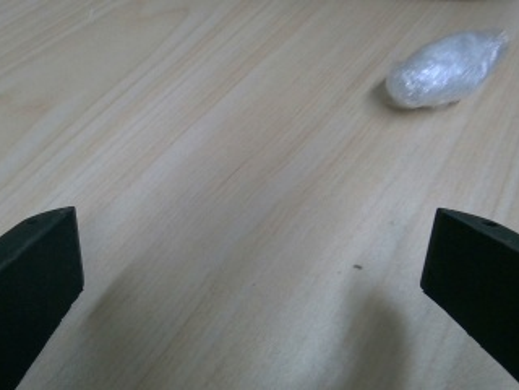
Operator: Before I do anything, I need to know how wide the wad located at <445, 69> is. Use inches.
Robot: Approx. 0.9 inches
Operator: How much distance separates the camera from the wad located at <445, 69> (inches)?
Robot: Approx. 5.1 inches
